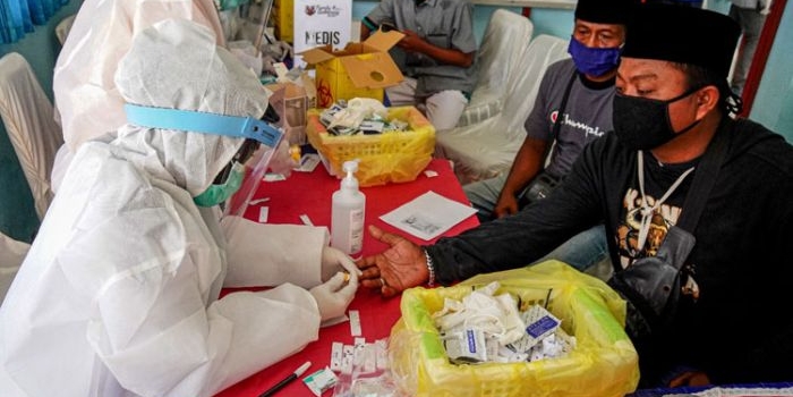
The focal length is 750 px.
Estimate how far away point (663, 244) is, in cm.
138.6
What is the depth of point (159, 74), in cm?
107.6
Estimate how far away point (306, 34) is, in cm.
246.2
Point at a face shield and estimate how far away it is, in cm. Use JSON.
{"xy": [241, 161], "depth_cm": 117.8}
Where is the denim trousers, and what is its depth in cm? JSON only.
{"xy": [566, 251], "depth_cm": 181.6}
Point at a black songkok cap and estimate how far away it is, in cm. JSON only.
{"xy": [682, 36], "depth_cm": 130.3}
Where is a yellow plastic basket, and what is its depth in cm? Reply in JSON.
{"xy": [377, 149], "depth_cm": 165.2}
